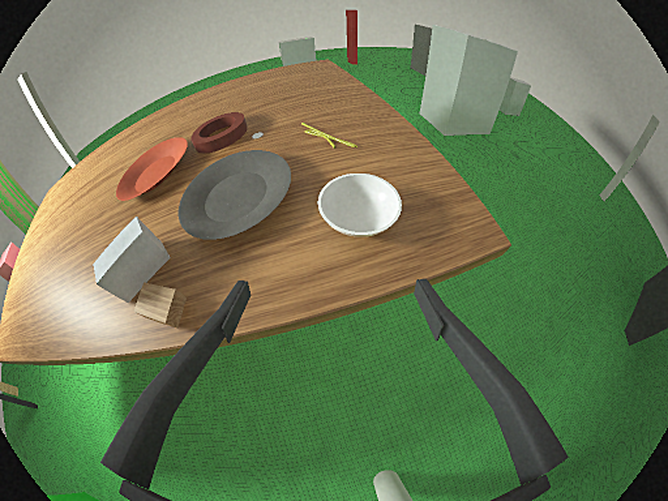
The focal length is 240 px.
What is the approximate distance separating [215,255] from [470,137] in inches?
76.30

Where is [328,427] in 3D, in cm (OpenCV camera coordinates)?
(-2.0, 60.8, 65.0)

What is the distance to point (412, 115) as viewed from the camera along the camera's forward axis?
163.7 centimetres

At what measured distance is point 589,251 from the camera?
2.992 ft

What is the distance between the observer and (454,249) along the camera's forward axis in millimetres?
233

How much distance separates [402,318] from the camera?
0.84 meters

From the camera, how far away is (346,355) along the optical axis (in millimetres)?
784

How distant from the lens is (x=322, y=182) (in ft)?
0.96

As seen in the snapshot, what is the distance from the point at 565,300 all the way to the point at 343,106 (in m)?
1.37

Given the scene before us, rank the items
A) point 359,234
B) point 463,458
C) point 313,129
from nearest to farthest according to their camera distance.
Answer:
point 359,234 < point 313,129 < point 463,458

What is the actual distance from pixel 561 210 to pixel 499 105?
0.93 meters

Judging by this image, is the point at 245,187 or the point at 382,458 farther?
the point at 382,458

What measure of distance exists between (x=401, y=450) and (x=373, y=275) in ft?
2.58

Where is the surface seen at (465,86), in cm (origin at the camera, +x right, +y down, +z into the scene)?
(86.6, -108.1, 111.7)

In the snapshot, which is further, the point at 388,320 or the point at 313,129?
the point at 388,320

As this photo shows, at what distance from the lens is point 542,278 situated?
2.841 feet

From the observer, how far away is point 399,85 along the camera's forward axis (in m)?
2.03
